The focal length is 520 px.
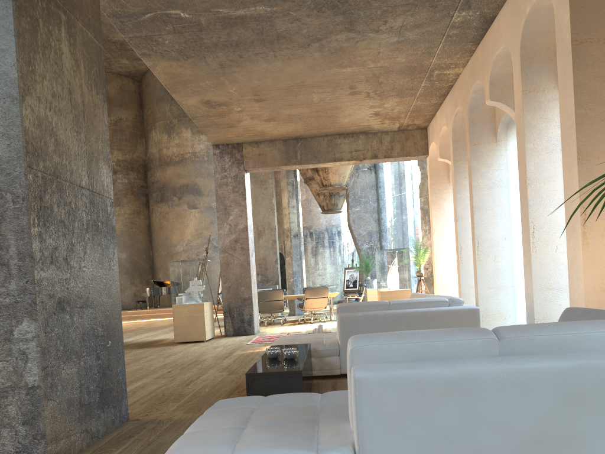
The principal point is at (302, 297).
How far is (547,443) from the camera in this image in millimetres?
1680

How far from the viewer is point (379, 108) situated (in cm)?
883

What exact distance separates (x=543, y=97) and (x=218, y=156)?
6.60 meters

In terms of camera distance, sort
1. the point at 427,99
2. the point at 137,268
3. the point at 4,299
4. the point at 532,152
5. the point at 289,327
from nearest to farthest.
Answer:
the point at 4,299
the point at 532,152
the point at 427,99
the point at 289,327
the point at 137,268

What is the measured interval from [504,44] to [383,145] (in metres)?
4.53

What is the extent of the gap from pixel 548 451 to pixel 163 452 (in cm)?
212

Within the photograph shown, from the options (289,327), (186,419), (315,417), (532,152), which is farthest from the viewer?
(289,327)

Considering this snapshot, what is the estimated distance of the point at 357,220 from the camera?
1668 centimetres

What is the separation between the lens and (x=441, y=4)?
560 cm

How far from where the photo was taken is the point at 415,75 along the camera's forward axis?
7.50 m

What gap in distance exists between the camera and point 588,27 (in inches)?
167

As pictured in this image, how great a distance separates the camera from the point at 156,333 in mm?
12544

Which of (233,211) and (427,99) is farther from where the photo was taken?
(233,211)

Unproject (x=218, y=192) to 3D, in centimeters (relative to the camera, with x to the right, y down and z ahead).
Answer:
(-168, -210, 1041)

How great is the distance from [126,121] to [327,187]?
48.5 feet

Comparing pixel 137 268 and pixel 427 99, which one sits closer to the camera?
pixel 427 99

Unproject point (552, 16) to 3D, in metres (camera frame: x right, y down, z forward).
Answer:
(2.47, -2.77, 5.13)

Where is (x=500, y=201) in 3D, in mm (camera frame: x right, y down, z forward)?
(2803, -1348, 7341)

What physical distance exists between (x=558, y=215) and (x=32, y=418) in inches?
199

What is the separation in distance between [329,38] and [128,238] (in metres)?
20.6

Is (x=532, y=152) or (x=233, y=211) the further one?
(x=233, y=211)

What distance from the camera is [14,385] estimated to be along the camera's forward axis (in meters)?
2.76

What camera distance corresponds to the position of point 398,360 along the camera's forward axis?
183cm
